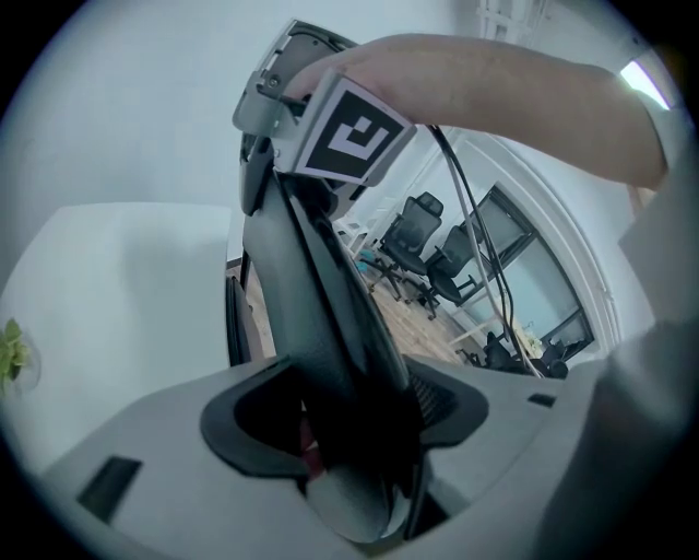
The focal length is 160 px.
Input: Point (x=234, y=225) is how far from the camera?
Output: It's about 878 mm away.
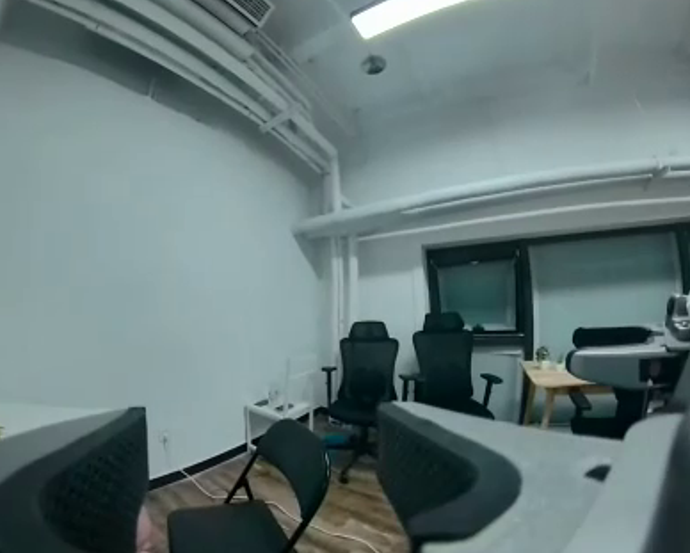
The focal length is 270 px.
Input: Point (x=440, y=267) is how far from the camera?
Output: It's about 2954 mm away.
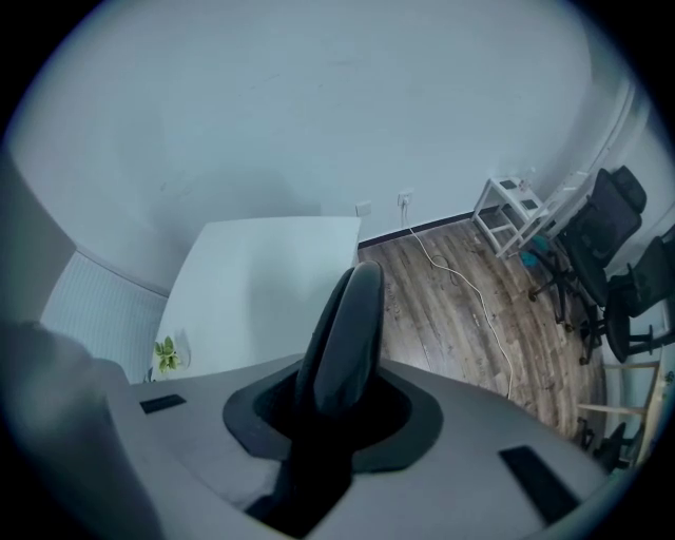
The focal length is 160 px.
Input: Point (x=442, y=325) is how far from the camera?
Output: It's about 871 mm away.
